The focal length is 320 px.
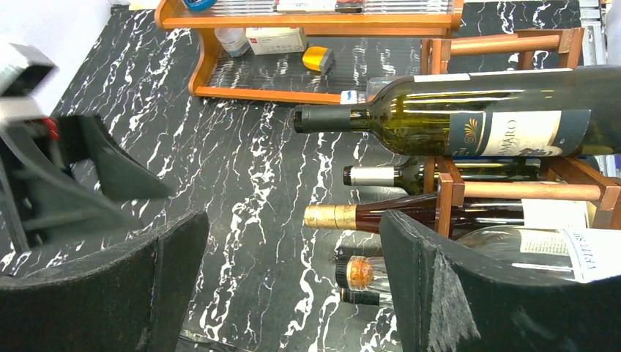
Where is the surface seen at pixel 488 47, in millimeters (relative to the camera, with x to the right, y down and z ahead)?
(172, -129, 306)

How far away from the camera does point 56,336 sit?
0.060m

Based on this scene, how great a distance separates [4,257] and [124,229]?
0.584 m

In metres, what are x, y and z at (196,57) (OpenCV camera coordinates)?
(-0.266, -0.282, 0.733)

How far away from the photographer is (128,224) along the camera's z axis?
0.857 ft

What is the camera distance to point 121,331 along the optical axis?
8.1 centimetres

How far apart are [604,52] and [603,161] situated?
224 mm

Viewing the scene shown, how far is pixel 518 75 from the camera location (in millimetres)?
260

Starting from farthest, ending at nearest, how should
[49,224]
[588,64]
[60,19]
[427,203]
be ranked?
[60,19], [588,64], [427,203], [49,224]

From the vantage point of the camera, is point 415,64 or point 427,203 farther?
point 415,64

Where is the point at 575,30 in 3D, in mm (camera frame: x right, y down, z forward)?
(242, -136, 287)

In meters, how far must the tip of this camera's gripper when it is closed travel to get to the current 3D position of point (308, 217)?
0.224

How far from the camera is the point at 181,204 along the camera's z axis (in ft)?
1.904

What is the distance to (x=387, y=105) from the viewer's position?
0.291m

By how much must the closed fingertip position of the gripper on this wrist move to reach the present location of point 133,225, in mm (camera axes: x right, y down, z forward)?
(-140, 21, 114)

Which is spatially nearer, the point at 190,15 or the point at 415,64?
the point at 190,15

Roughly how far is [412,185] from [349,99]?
13.7cm

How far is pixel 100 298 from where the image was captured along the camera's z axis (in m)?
0.072

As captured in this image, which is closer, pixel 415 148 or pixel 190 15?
pixel 415 148

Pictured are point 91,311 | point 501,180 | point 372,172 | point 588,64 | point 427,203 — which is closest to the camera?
point 91,311

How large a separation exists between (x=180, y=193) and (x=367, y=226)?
0.390m

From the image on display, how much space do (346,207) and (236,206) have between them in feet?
0.841

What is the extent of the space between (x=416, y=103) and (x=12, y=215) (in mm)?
328

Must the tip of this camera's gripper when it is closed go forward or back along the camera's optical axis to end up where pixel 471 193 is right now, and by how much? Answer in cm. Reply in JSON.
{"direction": "forward", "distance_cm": 10.5}

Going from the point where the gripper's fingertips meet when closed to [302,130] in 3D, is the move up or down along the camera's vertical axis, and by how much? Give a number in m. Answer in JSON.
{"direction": "up", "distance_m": 0.067}

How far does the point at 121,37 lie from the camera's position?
2.721ft

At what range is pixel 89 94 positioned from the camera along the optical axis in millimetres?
762
